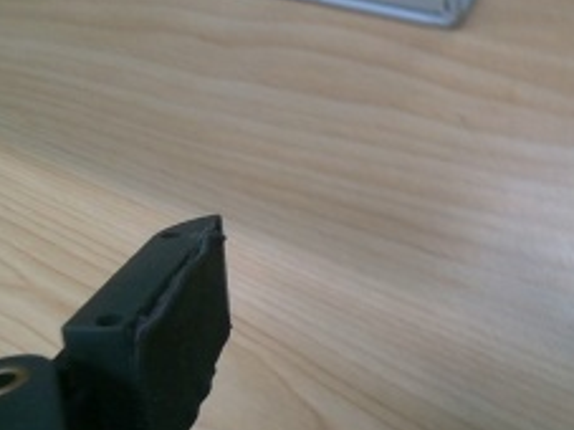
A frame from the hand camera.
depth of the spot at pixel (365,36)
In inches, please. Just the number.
8.1
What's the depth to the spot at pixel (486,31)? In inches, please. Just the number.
7.6
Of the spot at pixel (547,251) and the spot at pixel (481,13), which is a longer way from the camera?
spot at pixel (481,13)
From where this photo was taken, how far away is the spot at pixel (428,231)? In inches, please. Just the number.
6.4
